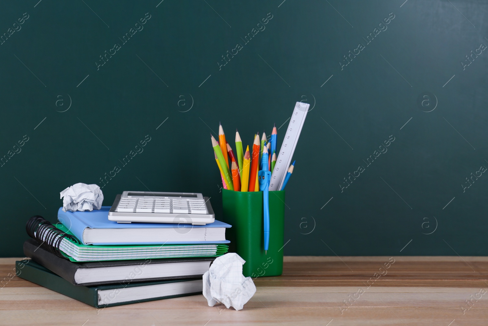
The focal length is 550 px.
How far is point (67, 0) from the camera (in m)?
0.717
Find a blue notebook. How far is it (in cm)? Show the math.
Position in the image: (138, 231)
Edge pixels: (59, 221), (229, 241)
Size in the image = sqrt((229 - 59)^2 + (241 - 221)^2) = 171 px
Real size: about 17.4 cm
Distance = focal length * real size / size in the image = 550 * 17.4 / 171 = 56.0 cm
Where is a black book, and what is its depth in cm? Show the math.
Position in the image: (117, 268)
Edge pixels: (25, 255), (205, 271)
Size in the image = sqrt((205 - 25)^2 + (271 - 255)^2) = 181 px
Real size: about 18.0 cm
Distance = focal length * real size / size in the image = 550 * 18.0 / 181 = 54.7 cm
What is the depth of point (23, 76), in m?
0.711
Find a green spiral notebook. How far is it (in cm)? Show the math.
Position in the image: (135, 251)
Edge pixels: (59, 248), (226, 251)
Size in the image = sqrt((226 - 59)^2 + (251 - 248)^2) = 167 px
Real size: about 16.7 cm
Distance = focal length * real size / size in the image = 550 * 16.7 / 167 = 55.0 cm
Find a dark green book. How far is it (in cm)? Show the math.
Position in the image: (109, 290)
Edge pixels: (18, 276), (201, 293)
Size in the image = sqrt((201 - 18)^2 + (293 - 276)^2) = 184 px
Real size: about 18.3 cm
Distance = focal length * real size / size in the image = 550 * 18.3 / 184 = 54.7 cm
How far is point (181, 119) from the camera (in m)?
0.735
